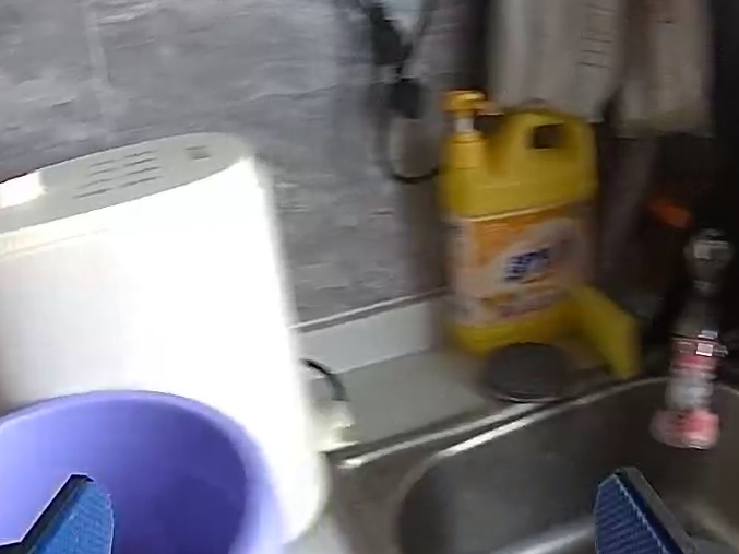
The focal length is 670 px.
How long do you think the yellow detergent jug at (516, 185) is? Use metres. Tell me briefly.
The span of the yellow detergent jug at (516, 185) along its longest direction is 0.214 m.

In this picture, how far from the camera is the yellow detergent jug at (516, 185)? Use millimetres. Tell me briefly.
The range from the camera to the yellow detergent jug at (516, 185) is 557 mm.

